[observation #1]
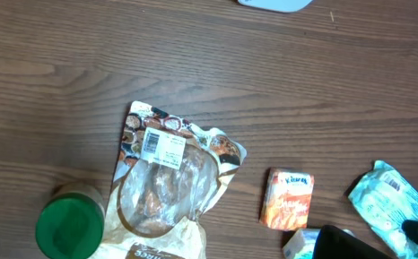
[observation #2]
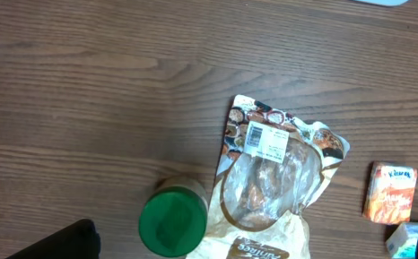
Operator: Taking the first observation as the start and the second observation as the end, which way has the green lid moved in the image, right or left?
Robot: right
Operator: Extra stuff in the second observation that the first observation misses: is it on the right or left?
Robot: left
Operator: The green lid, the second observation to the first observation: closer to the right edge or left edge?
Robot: left edge
